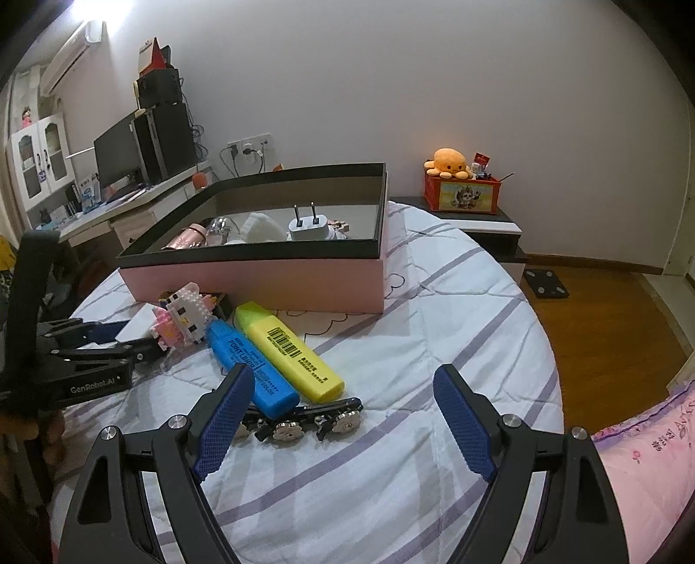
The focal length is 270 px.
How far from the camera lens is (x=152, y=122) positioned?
749 mm

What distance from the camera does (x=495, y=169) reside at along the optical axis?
108.9 cm

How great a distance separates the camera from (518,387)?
128mm

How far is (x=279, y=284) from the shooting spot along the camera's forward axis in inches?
7.59

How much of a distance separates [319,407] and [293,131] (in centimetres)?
129.9

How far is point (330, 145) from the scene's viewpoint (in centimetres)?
112.6

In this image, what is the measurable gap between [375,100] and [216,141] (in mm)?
830

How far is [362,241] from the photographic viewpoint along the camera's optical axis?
0.164 meters

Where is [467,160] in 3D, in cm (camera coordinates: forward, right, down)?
(109.2, 61.4, -67.3)

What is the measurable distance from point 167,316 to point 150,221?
981 millimetres

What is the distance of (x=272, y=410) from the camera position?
0.121 metres

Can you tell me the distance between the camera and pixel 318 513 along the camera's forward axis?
0.300 ft

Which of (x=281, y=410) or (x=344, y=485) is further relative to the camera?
(x=281, y=410)

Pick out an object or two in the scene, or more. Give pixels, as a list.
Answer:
- ceiling glare (101, 8)

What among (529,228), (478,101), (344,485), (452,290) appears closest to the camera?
(344,485)

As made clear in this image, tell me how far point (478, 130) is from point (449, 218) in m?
0.519

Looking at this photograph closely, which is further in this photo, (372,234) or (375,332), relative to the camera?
(372,234)

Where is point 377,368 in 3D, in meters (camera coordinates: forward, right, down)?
(0.155, 0.021, 0.043)
